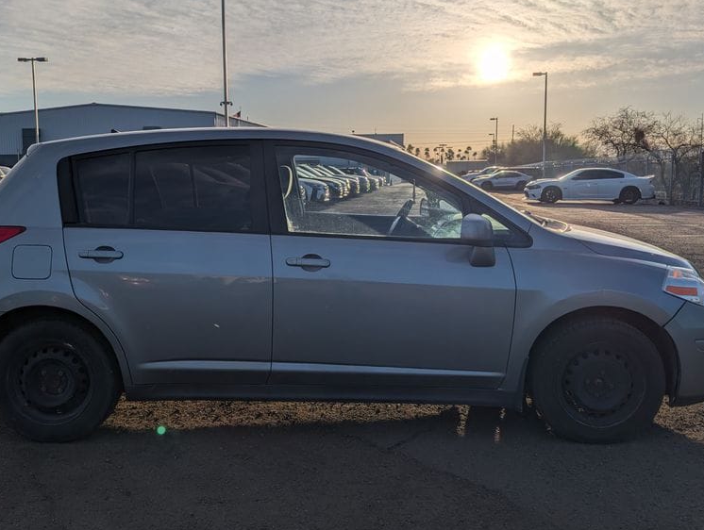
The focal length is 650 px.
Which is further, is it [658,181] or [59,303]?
[658,181]

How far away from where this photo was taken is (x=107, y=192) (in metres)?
3.65

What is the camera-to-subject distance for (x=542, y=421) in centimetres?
393

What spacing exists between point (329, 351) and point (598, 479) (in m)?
1.51

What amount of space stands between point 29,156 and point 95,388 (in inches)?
56.1

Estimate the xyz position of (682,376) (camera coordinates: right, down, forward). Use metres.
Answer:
(1.83, 0.62, 3.71)

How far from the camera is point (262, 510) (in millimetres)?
3026

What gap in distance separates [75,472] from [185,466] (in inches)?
22.1

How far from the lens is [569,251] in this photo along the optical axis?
144 inches

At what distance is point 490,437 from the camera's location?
3.88m

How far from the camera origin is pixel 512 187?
46.7 meters

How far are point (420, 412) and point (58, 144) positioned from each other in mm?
2787

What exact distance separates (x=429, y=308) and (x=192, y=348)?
4.32 feet

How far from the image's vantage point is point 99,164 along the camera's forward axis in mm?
3693

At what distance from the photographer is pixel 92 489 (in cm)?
320

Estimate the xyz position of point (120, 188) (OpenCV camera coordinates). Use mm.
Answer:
(-1327, -440, 3659)

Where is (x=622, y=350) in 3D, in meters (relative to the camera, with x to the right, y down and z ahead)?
(1.49, 0.47, 3.69)

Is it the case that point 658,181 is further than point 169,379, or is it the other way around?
point 658,181

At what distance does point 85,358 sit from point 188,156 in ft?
4.20

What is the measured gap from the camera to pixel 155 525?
2885 millimetres
